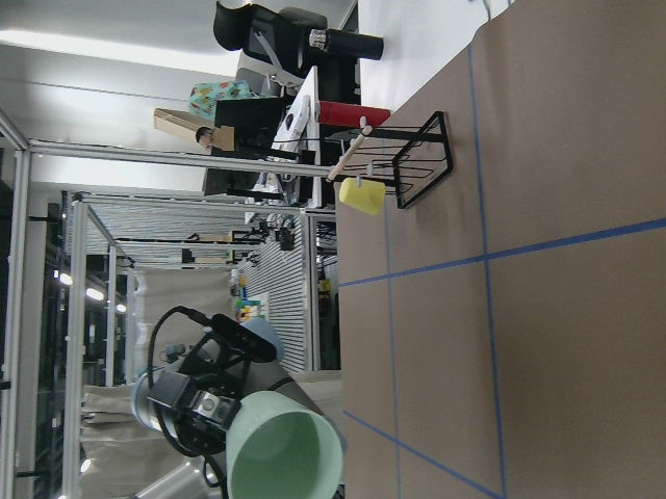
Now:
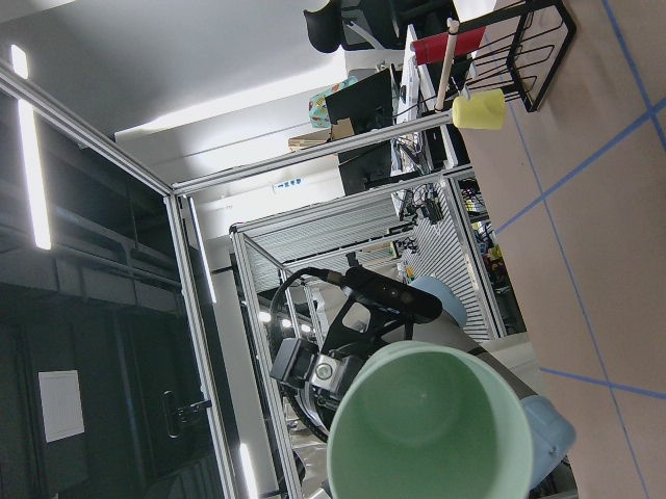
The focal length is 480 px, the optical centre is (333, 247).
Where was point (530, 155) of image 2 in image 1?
[388, 239]
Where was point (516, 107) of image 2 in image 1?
[390, 200]
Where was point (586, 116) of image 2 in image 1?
[440, 234]
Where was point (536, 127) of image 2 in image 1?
[400, 221]
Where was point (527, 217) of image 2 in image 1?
[370, 287]
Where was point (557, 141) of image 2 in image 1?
[412, 241]
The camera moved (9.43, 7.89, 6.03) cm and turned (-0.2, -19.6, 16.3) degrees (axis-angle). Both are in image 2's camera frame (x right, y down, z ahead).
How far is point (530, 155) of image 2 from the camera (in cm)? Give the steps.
Same point in image 1: (388, 239)
Lens distortion: small
Corrected for the turn = (388, 239) rotated by (0.2, 19.6, -16.3) degrees = (561, 195)
Shift in y = 195 - 155 = 40 px
Pixels from centre = 195 - 247 = -52 px
Depth = (focal length * move down - pixels from centre * move ahead) / shift = (480 * 7.89 - (-52) * 6.03) / 40 = (3787.2 - (-313.56)) / 40 = 4100.76 / 40 = 102.5 cm
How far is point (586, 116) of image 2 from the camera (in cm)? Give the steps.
Same point in image 1: (440, 234)
Lens distortion: small
Corrected for the turn = (440, 234) rotated by (0.2, 19.6, -16.3) degrees = (622, 171)
Shift in y = 171 - 116 = 55 px
Pixels from centre = 171 - 247 = -76 px
Depth = (focal length * move down - pixels from centre * move ahead) / shift = (480 * 7.89 - (-76) * 6.03) / 55 = (3787.2 - (-458.28)) / 55 = 4245.48 / 55 = 77.2 cm
